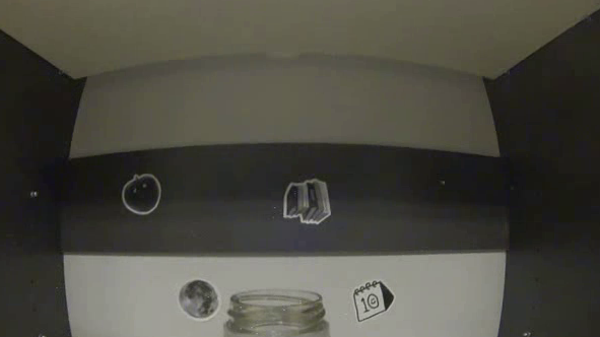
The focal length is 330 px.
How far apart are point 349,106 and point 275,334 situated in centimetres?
26.6

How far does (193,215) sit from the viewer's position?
0.932 ft

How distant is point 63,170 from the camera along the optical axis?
0.282 metres

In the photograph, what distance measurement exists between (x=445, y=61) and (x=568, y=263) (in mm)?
254

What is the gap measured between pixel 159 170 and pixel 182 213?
0.175 ft

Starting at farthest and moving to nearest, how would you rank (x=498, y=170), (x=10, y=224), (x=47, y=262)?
(x=498, y=170)
(x=47, y=262)
(x=10, y=224)

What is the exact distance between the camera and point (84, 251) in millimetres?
268

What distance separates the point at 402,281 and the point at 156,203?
0.804ft

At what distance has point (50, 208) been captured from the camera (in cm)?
25.6

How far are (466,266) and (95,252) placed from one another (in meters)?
0.372

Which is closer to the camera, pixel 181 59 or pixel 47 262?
pixel 47 262

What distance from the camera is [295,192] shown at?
0.295m

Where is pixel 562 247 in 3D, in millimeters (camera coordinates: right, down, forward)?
(226, 55, 207)

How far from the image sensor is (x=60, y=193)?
0.275 m

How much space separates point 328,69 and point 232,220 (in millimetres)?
198

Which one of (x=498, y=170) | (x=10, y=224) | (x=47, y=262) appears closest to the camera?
(x=10, y=224)

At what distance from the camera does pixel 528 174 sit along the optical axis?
0.879 feet

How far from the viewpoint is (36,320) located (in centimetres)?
19.6

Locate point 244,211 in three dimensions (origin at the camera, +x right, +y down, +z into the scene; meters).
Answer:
(-0.050, 0.043, 0.288)

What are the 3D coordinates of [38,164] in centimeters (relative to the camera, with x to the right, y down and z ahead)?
(-24.3, -2.5, 23.9)

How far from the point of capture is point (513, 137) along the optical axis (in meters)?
0.294

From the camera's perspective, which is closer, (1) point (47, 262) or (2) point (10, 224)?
(2) point (10, 224)
